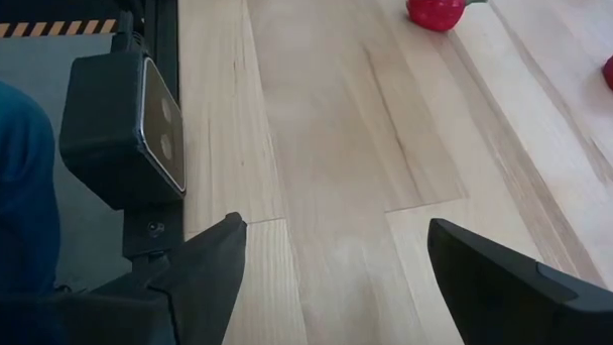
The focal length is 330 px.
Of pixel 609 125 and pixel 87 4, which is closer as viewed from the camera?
pixel 609 125

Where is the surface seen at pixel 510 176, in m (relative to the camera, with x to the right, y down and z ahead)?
(0.109, 0.002, 0.171)

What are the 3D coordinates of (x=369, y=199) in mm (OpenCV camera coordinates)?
(30, 13, 157)

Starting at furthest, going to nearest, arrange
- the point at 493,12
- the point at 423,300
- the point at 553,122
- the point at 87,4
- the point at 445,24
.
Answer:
the point at 87,4, the point at 493,12, the point at 445,24, the point at 553,122, the point at 423,300

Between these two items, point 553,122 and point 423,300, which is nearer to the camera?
point 423,300

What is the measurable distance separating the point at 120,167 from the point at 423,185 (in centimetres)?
13.3

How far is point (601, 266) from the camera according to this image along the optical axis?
151 millimetres

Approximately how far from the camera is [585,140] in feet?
0.616

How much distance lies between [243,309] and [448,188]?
0.112m

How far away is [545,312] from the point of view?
6.1 centimetres

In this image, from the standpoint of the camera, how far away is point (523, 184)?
6.66 inches

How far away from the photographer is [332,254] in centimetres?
14.2

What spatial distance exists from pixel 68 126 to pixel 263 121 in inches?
3.51

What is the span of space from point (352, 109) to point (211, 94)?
3.07 inches

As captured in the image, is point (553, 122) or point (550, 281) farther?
point (553, 122)

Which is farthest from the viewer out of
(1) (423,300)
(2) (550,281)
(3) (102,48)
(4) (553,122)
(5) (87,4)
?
(5) (87,4)

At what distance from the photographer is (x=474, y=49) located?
0.714 feet

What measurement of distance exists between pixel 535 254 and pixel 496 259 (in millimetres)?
100

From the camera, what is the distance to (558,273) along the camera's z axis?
69 mm

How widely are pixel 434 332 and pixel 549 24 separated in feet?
0.805

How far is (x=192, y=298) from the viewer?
0.065 m

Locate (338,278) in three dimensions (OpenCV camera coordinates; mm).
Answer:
(13, 45, 138)

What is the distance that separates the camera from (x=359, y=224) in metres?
0.150
